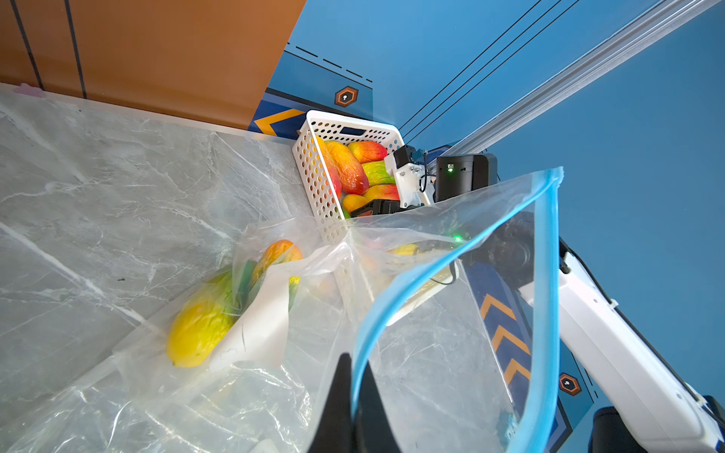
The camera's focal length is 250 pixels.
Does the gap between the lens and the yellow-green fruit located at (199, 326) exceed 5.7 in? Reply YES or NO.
YES.

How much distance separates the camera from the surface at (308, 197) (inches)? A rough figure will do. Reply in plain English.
I'd estimate 18 in.

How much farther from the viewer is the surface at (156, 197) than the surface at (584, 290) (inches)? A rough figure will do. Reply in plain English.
Roughly 2 in.

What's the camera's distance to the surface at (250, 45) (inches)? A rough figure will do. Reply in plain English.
Around 13 in.

